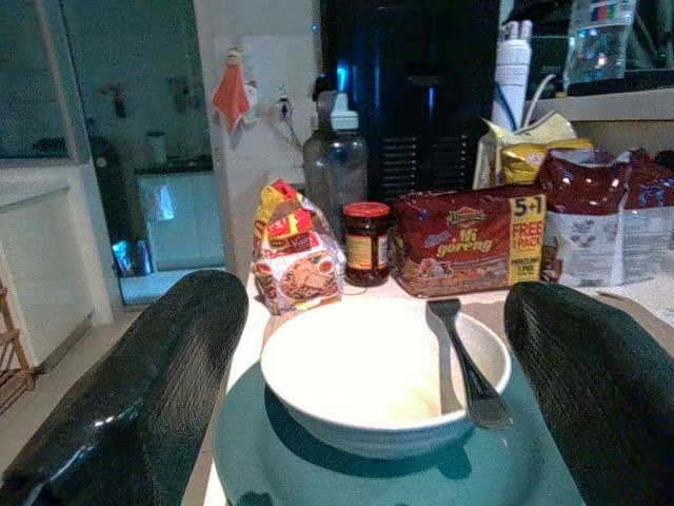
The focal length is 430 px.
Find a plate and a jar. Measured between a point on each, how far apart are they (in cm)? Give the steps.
Plate: at (270, 463), depth ≈ 27.1 cm
Jar: at (365, 216), depth ≈ 57.1 cm
Gap in the image plane ≈ 19.7 cm
Depth gap = 57.1 − 27.1 = 30.0 cm
Straight-line distance = √(gap in the image plane² + depth gap²) = √(19.7² + 30.0²) = 35.9 cm
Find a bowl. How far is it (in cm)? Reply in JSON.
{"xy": [354, 369], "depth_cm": 34.4}
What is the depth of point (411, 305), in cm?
36.2
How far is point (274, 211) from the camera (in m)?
0.521
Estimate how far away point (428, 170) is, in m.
0.728
